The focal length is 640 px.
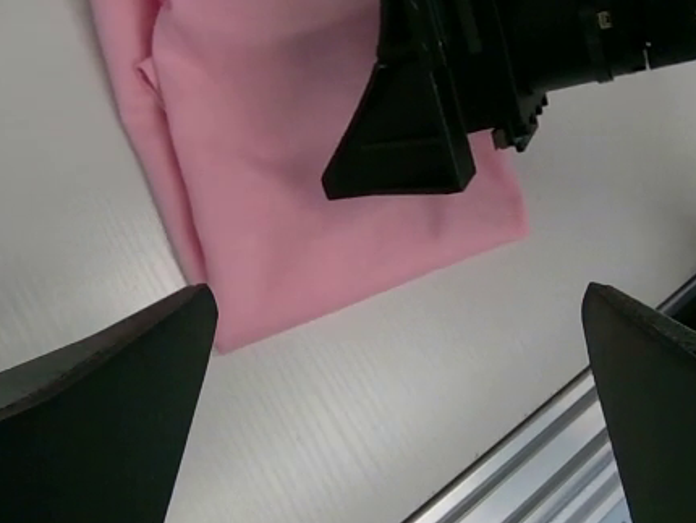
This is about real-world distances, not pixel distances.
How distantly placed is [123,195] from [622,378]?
27.6 centimetres

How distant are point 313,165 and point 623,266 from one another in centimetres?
25.0

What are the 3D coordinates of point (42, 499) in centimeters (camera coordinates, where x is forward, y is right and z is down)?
(8.5, -3.9, 3.0)

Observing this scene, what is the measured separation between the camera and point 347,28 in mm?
377

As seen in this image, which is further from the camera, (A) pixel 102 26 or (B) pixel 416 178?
(A) pixel 102 26

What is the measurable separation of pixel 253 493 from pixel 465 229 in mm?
196

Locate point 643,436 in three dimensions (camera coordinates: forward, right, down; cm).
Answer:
(11.2, 5.3, 3.2)

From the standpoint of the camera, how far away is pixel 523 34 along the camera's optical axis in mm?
258

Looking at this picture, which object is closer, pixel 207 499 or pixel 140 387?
pixel 140 387

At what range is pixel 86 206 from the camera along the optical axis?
0.326 metres

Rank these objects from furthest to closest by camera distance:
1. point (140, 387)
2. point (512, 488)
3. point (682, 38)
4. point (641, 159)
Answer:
point (641, 159)
point (512, 488)
point (682, 38)
point (140, 387)

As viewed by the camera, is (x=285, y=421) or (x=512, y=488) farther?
(x=512, y=488)

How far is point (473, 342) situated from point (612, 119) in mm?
208

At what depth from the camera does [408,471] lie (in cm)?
38.3

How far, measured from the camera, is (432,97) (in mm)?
252

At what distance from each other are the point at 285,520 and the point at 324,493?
0.082 feet

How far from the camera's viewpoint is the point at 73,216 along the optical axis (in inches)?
12.76

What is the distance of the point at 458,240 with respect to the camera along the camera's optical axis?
1.305 feet

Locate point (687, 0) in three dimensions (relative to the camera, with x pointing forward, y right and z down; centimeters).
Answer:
(22.5, 12.9, -9.9)

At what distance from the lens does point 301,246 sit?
36.1cm

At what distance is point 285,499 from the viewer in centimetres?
35.5

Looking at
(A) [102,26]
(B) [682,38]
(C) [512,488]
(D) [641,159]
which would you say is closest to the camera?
(B) [682,38]

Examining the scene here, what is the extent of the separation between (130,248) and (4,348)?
7.2 centimetres
